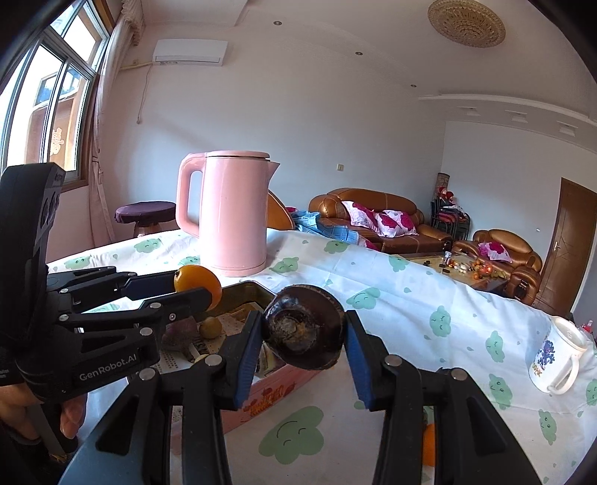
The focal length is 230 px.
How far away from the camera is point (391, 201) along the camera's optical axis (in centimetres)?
307.8

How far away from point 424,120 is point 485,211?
197.8cm

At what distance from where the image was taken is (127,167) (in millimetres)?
1730

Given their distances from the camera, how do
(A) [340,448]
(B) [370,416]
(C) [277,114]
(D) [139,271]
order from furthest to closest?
1. (C) [277,114]
2. (D) [139,271]
3. (B) [370,416]
4. (A) [340,448]

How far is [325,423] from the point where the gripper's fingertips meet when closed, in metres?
0.12

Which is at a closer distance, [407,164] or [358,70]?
[358,70]

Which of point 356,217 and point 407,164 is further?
point 407,164

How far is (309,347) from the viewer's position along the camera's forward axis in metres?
0.10

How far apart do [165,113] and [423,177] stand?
4.11m

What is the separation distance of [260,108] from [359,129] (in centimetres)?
141.1

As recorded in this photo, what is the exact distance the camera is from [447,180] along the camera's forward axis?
143.90 inches

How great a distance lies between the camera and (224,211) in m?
0.38

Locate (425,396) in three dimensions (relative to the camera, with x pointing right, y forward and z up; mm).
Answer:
(44, 61, -49)

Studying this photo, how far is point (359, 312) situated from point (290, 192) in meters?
2.50

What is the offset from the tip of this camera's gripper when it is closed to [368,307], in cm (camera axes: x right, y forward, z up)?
(11.0, 23.4, -4.8)

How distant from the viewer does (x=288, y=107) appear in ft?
7.43

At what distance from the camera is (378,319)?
335 mm

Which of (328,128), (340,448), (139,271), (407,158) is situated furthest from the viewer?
(407,158)

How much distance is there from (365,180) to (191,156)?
3.08 meters

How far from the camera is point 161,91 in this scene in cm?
158.2

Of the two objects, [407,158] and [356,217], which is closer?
[356,217]

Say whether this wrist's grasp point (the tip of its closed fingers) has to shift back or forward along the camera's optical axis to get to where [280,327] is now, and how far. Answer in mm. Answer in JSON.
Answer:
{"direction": "back", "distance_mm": 23}

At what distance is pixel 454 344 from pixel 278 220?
119.5cm

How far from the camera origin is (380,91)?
8.712ft

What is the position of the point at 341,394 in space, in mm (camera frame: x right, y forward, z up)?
(41, 200, -139)

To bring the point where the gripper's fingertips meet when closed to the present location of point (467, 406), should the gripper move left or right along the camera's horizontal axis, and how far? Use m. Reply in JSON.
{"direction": "right", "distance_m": 0.055}

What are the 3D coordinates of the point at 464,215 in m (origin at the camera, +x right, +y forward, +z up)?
(2.856, 3.218, 0.719)
